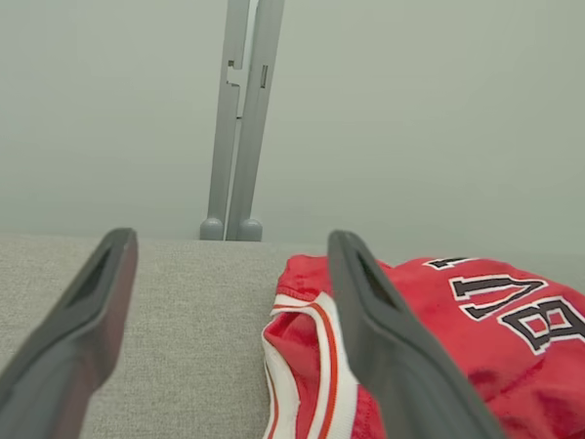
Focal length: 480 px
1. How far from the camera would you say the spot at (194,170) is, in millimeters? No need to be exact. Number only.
769
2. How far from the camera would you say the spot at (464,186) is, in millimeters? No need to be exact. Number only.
928
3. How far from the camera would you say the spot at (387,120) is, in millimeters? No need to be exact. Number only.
825
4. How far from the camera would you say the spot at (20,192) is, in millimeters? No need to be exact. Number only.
699
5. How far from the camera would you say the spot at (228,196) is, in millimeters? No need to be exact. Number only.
809
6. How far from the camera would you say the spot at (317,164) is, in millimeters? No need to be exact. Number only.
827
